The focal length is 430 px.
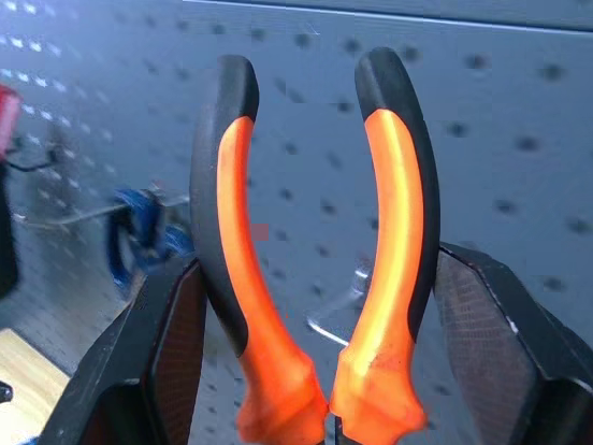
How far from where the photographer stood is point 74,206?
12.87 inches

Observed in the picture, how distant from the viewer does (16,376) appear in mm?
460

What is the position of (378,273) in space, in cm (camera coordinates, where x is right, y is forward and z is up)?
(1.7, 8.9, -1.1)

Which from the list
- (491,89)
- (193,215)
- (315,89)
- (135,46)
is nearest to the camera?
(193,215)

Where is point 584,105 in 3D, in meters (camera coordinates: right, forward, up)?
(0.093, 0.139, 0.038)

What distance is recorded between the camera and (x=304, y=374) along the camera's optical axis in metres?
0.083

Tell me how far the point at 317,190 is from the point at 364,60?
4.05 inches

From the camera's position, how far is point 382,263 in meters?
0.089

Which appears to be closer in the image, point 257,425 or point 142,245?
point 257,425

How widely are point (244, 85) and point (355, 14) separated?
9.2cm

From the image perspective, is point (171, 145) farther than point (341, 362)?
Yes

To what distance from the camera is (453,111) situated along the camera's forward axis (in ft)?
0.519

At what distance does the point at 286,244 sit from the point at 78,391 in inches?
6.50

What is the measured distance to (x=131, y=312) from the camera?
0.073 meters

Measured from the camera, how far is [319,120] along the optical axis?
0.190 meters

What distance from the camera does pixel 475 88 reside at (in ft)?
0.499

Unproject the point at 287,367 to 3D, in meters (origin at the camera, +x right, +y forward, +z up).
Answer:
(-0.002, 0.083, -0.028)

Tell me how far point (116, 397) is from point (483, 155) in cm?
14.6

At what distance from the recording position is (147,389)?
6.2 cm

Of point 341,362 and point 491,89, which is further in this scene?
point 491,89

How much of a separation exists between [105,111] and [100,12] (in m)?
0.058

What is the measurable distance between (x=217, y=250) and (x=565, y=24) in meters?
0.129

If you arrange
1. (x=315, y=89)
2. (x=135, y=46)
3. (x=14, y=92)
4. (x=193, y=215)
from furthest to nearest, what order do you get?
(x=14, y=92)
(x=135, y=46)
(x=315, y=89)
(x=193, y=215)
